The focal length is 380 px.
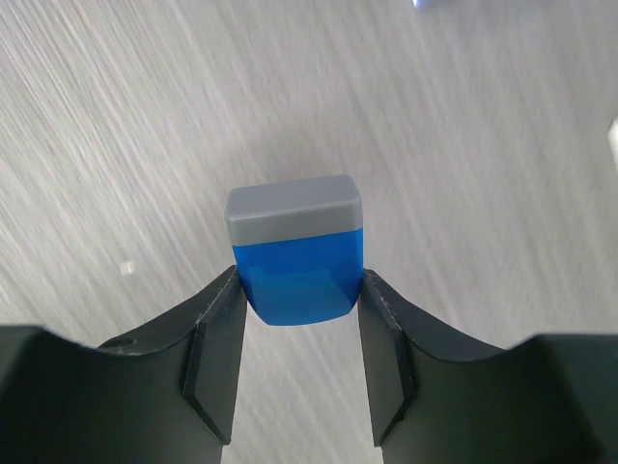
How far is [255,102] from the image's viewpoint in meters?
0.242

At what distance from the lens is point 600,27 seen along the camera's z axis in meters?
0.279

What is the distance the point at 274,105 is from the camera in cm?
24.5

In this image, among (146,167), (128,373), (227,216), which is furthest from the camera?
(146,167)

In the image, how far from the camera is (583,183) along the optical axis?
0.981ft

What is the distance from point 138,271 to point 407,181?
0.194m

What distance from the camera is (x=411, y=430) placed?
7.4cm

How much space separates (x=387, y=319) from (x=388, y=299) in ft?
0.048

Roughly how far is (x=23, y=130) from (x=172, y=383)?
22.8 centimetres

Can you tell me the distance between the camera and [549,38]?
27.3 centimetres

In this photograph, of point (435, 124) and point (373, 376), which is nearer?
point (373, 376)

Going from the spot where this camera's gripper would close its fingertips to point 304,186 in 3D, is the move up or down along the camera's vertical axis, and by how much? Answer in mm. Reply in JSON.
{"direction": "up", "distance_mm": 33}

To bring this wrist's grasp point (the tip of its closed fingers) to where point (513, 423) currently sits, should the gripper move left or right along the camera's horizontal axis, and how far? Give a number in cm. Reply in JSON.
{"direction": "right", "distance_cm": 2.6}

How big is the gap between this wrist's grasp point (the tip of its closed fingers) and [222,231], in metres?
0.119

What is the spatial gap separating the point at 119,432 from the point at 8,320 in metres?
0.245

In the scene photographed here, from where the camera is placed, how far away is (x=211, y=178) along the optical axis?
245 mm

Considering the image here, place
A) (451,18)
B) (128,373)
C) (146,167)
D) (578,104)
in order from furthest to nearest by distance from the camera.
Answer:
(578,104) > (451,18) > (146,167) > (128,373)

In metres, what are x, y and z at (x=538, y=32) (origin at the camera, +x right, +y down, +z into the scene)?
(0.165, -0.144, 0.270)

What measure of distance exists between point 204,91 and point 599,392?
245 millimetres

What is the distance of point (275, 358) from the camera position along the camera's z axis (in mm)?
275

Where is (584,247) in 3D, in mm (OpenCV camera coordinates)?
(227, 14, 310)

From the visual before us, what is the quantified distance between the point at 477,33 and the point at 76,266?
312mm

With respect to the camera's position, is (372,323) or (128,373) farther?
(372,323)

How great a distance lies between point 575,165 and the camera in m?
0.295

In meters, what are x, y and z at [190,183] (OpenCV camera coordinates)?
(-0.077, -0.031, 0.243)

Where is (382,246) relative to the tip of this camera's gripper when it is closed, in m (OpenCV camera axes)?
(0.055, -0.007, 0.126)
